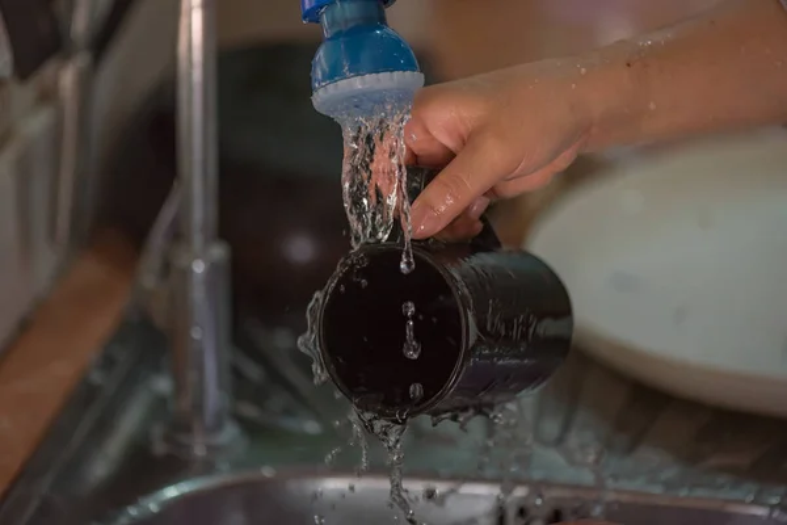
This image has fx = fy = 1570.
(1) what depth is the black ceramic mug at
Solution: 74.4 cm
